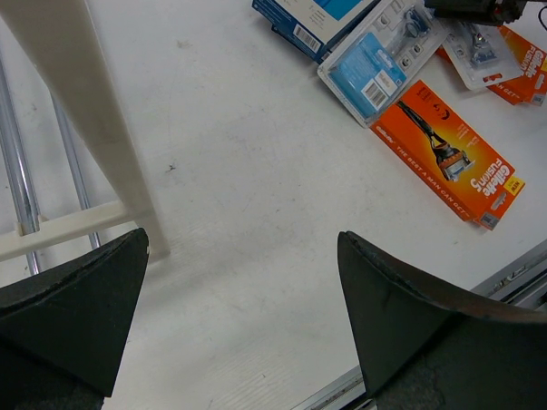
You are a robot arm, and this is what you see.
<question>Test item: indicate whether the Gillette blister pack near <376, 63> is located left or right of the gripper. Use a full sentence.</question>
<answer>For alignment with the Gillette blister pack near <376, 63>, the direction of travel is right.</answer>
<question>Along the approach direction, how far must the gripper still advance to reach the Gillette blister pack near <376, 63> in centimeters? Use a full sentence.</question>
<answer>To be level with the Gillette blister pack near <376, 63>, the gripper must still advance 34.5 cm.</answer>
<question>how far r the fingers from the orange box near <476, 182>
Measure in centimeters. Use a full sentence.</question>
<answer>The straight-line distance between the gripper tips and the orange box near <476, 182> is 41.8 cm.</answer>
